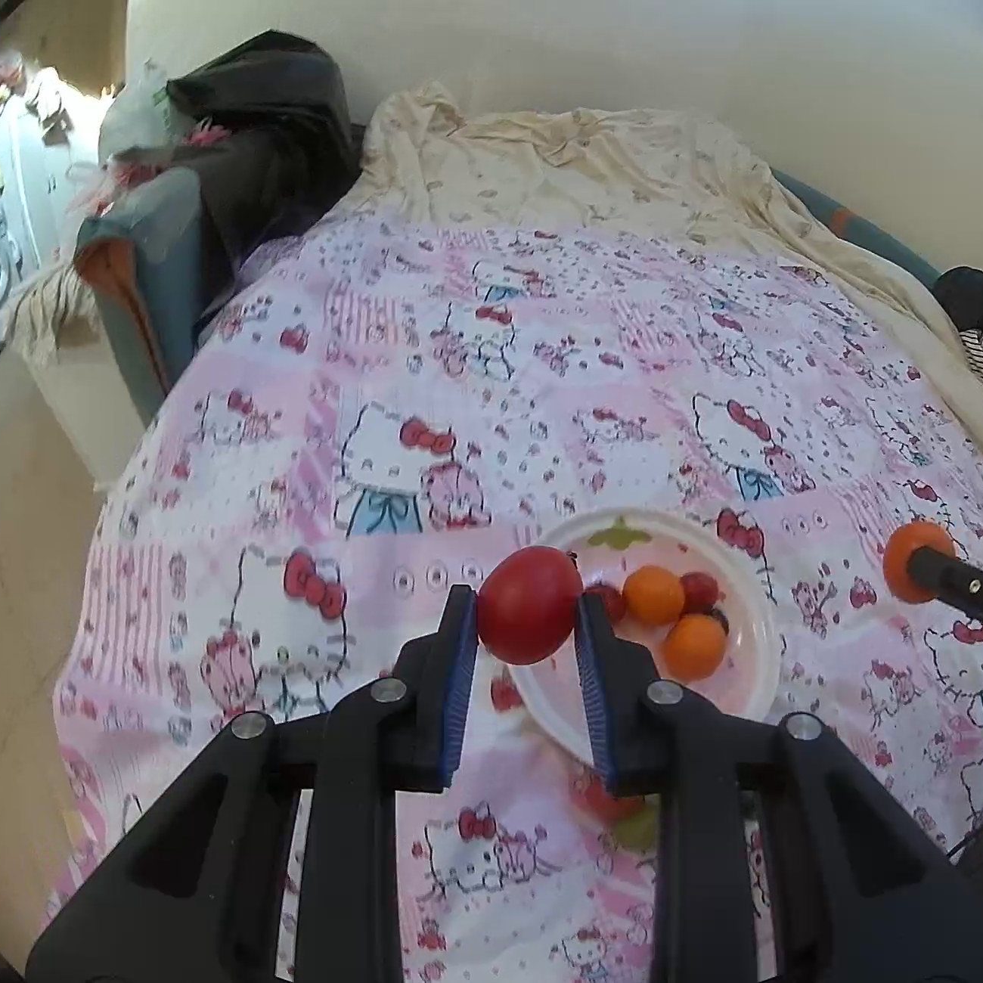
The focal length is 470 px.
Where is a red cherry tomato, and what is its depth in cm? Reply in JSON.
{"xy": [527, 599], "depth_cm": 11.5}
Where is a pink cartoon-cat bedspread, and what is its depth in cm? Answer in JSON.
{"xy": [405, 401], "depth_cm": 38.7}
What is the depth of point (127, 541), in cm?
23.1
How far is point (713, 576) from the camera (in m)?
0.333
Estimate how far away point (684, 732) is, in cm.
6.7
